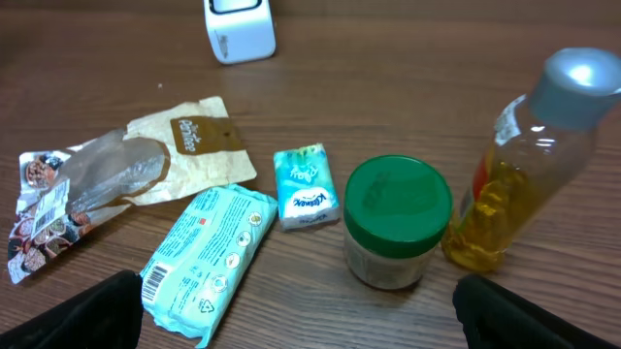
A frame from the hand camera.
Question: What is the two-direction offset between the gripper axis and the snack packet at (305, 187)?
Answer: 0.003 meters to the left, 0.055 meters down

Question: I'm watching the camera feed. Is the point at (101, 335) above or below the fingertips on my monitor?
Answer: below

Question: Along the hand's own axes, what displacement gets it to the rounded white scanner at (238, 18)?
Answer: 0.095 meters to the left, 0.085 meters up, 0.390 meters forward

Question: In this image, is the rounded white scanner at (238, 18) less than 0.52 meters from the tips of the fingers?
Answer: yes

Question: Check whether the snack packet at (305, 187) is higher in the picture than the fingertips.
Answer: yes

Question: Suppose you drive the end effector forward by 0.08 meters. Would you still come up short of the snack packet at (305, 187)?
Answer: yes

